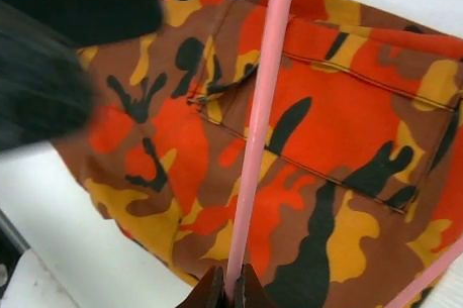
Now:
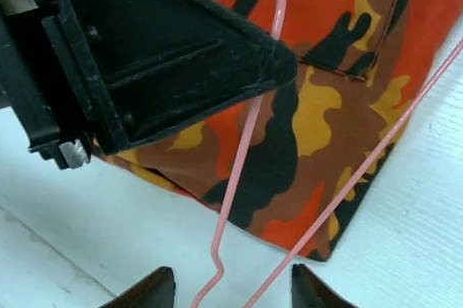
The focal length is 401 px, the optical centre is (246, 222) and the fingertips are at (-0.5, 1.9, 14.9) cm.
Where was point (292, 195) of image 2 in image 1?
out of view
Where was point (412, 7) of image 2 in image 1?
[457, 149]
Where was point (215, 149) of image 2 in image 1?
[246, 262]
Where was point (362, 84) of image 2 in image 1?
[401, 217]
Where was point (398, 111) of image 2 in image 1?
[437, 255]
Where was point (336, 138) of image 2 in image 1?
[370, 270]
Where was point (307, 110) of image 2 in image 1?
[343, 235]
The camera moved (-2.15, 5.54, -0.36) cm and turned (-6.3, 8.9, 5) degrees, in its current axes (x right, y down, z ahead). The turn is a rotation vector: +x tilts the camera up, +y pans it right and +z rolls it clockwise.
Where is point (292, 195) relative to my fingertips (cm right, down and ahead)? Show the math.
In image 1: out of view, so can't triangulate
Estimated depth: about 29.1 cm
Right of the camera = (x - centre x) * depth / focal length = (292 - 246) * 29.1 / 401 = 3.3 cm
Down from the camera = (y - centre y) * depth / focal length = (195 - 222) * 29.1 / 401 = -2.0 cm
Offset = (right, down, depth) - fingertips = (3.3, -2.0, 29.1) - (-0.5, 1.9, 14.9) = (3.8, -3.9, 14.2) cm
Between the fingers? no
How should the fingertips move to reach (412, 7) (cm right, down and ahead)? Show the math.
In image 1: (457, 149)
Lens distortion: small
Corrected for the turn = (457, 149) rotated by (6.3, -8.9, -5) degrees = (379, 94)
Disparity in y = 94 - 7 = 87 px
Pixels from centre = 94 - 222 = -128 px
Depth = (focal length * move down - pixels from centre * move ahead) / disparity = (401 * 5.54 - (-128) * (-0.36)) / 87 = (2221.54 - 46.08) / 87 = 2175.46 / 87 = 25.0 cm
Right of the camera: about 10.5 cm
Down from the camera: about -13.6 cm
Offset = (right, down, depth) - fingertips = (10.5, -13.6, 25.0) - (-0.5, 1.9, 14.9) = (11.0, -15.5, 10.1) cm
Between the fingers? no
